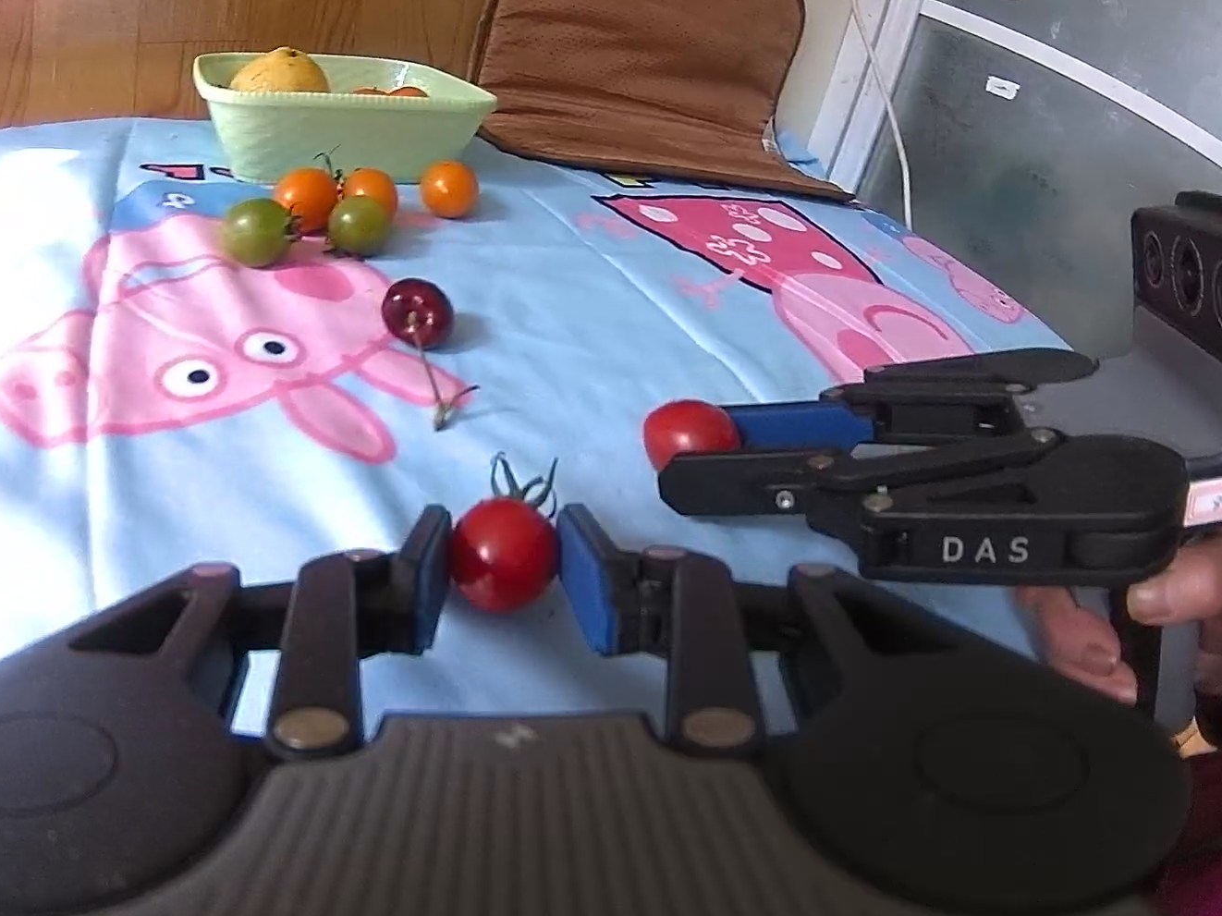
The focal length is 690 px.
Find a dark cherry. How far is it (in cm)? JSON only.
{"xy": [417, 313], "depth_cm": 23.8}
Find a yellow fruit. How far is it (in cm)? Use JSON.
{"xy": [279, 70], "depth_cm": 36.8}
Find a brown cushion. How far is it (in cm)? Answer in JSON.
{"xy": [637, 32], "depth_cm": 59.2}
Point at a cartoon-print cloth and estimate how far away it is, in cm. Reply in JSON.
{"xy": [590, 318], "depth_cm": 29.1}
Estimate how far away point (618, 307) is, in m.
0.305
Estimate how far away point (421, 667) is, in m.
0.144
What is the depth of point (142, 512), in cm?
15.6
